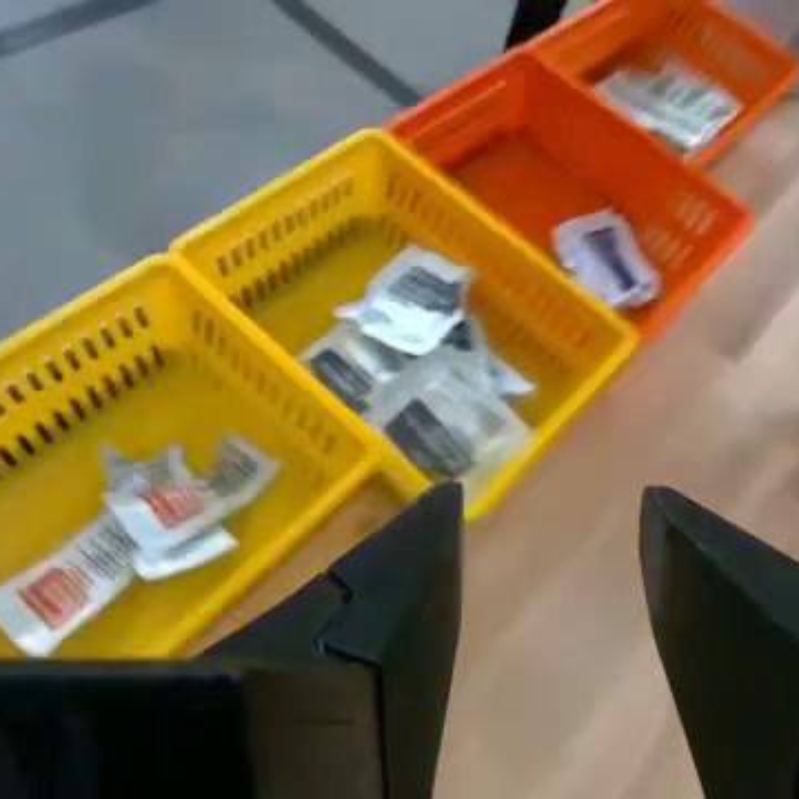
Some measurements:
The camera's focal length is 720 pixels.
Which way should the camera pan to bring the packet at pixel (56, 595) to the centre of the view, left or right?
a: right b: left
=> b
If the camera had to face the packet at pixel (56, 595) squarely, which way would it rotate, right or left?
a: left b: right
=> a
